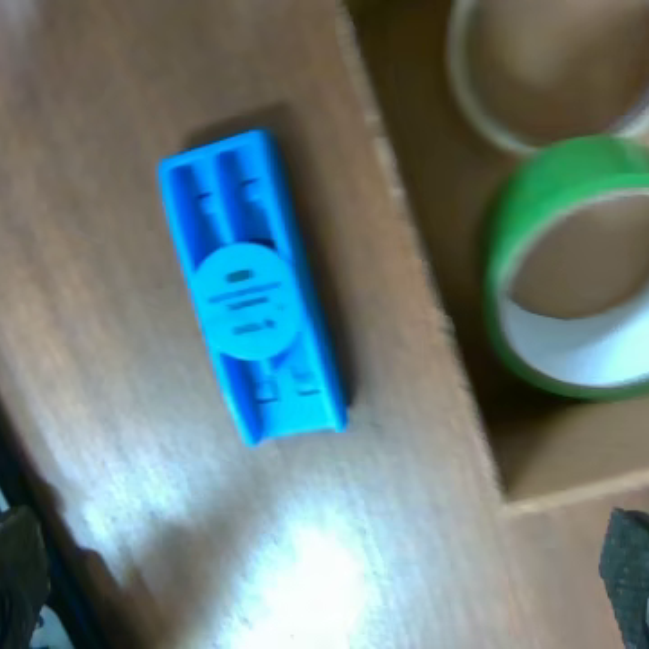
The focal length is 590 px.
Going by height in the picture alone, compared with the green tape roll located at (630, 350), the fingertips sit lower.
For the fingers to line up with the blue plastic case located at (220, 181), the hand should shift 51 mm left.
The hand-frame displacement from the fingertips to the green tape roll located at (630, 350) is 122 mm right, 38 mm down and 141 mm forward.
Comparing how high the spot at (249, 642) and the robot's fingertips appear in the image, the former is lower.
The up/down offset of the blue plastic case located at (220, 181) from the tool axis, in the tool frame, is 19 mm up.
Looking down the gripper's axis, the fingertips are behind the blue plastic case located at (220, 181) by 198 mm.
